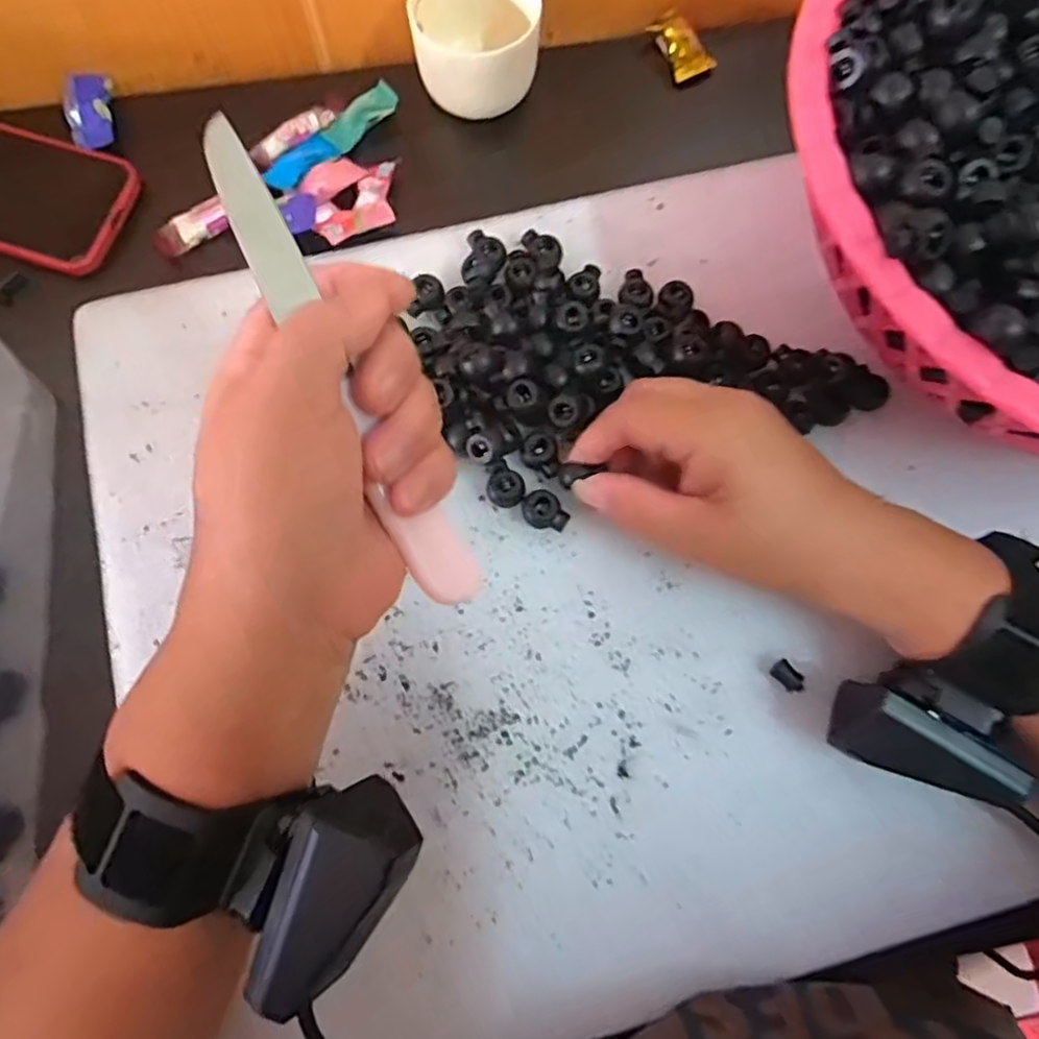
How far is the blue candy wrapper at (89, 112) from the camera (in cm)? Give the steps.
Opposite edges: (85, 73), (92, 150)
Actual span ≈ 4.3 cm
Apparent span = √((92 − 85)² + (150 − 73)²) = 77 px
Focal length ≈ 710 px
Depth = focal length × actual span ÷ apparent span = 710 × 4.3 ÷ 77 = 39.6 cm
